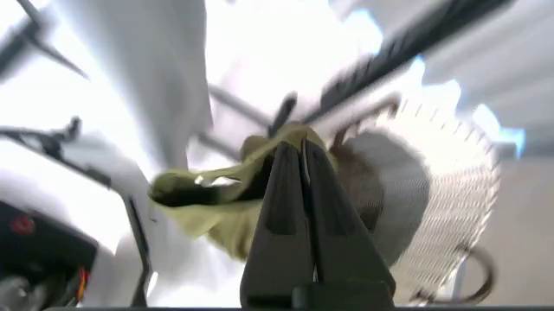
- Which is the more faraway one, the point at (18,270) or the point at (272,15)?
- The point at (272,15)
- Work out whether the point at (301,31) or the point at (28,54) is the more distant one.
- The point at (301,31)
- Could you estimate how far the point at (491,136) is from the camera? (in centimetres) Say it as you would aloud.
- One hundred nineteen centimetres
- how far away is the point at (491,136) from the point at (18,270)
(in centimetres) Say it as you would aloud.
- One hundred fifty-eight centimetres
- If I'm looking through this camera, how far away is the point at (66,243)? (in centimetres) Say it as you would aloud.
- Fifty centimetres
